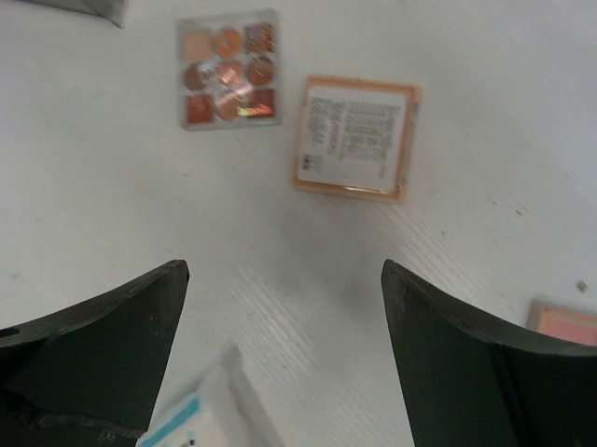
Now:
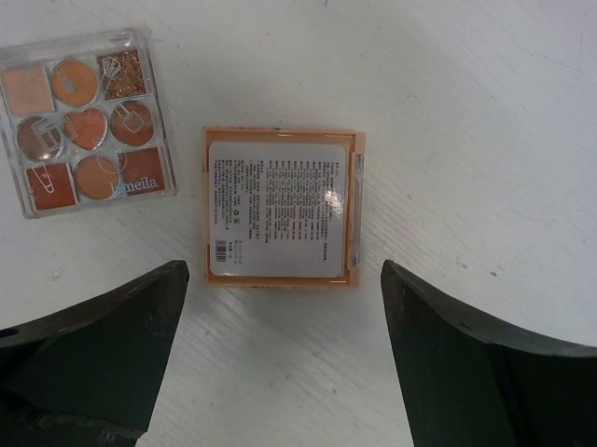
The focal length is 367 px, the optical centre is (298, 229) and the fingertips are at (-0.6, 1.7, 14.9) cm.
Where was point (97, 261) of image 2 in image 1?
[217, 165]
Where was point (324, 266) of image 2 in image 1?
[379, 182]
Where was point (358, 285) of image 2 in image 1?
[404, 201]
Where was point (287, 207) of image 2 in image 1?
[358, 135]
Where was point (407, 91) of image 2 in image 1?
[458, 65]
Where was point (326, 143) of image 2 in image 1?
[392, 93]
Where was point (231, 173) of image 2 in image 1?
[322, 108]
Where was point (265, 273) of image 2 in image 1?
[335, 182]
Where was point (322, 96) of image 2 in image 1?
[393, 64]
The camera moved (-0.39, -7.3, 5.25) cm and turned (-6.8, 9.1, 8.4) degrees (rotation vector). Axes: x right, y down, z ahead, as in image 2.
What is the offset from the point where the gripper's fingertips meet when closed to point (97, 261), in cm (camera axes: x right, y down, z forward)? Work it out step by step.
Match in image 1: (217, 165)
Lens distortion: small
With the camera's turn undone = (217, 165) rotated by (6.8, -9.1, -8.4) degrees = (137, 133)
Shift in y = 133 - 261 = -128 px
Pixels from centre = 133 - 229 = -96 px
Depth = (focal length * move down - pixels from centre * move ahead) / shift = (367 * (-7.3) - (-96) * 5.25) / (-128) = (-2679.1 - (-504)) / (-128) = -2175.1 / (-128) = 17.0 cm
Right of the camera = (x - centre x) * depth / focal length = (97 - 298) * 17.0 / 367 = -9.3 cm
Down from the camera = (y - centre y) * depth / focal length = (261 - 229) * 17.0 / 367 = 1.5 cm
Offset = (right, down, depth) - fingertips = (-9.3, 1.5, 17.0) - (-0.6, 1.7, 14.9) = (-8.7, -0.2, 2.1) cm
Between the fingers? no
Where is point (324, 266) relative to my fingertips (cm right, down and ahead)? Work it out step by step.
Match in image 1: (379, 182)
Lens distortion: small
With the camera's turn undone = (379, 182) rotated by (6.8, -9.1, -8.4) degrees = (310, 131)
Shift in y = 131 - 266 = -135 px
Pixels from centre = 131 - 229 = -98 px
Depth = (focal length * move down - pixels from centre * move ahead) / shift = (367 * (-7.3) - (-98) * 5.25) / (-135) = (-2679.1 - (-514.5)) / (-135) = -2164.6 / (-135) = 16.0 cm
Right of the camera = (x - centre x) * depth / focal length = (324 - 298) * 16.0 / 367 = 1.1 cm
Down from the camera = (y - centre y) * depth / focal length = (266 - 229) * 16.0 / 367 = 1.6 cm
Offset = (right, down, depth) - fingertips = (1.1, 1.6, 16.0) - (-0.6, 1.7, 14.9) = (1.7, -0.1, 1.1) cm
Between the fingers? maybe
